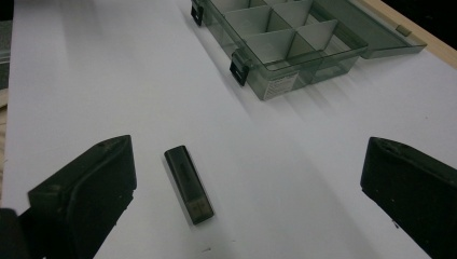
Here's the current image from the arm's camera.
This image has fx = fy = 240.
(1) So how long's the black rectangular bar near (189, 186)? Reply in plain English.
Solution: In the real world, the longest dimension of the black rectangular bar near (189, 186) is about 6.0 centimeters.
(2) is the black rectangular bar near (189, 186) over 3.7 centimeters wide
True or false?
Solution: False.
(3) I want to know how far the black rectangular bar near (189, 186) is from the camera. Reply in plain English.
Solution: The depth of the black rectangular bar near (189, 186) is 17.6 centimeters.
